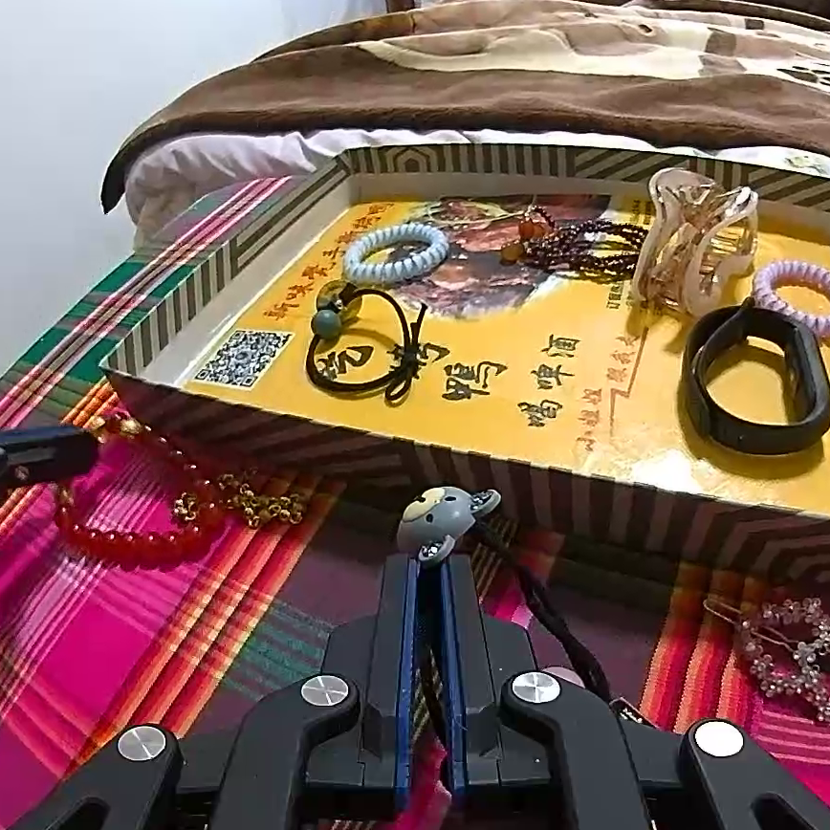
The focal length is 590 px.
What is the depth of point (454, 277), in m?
0.274
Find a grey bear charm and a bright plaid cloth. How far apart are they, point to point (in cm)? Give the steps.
Grey bear charm: at (438, 515), depth ≈ 12.4 cm
Bright plaid cloth: at (3, 658), depth ≈ 16.8 cm
Difference in the image plane ≈ 17.5 cm
Depth difference = 16.8 − 12.4 = 4.4 cm
Total distance = √(difference in the image plane² + depth difference²) = √(17.5² + 4.4²) = 18.0 cm
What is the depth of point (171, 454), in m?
0.228
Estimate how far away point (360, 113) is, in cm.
62.7
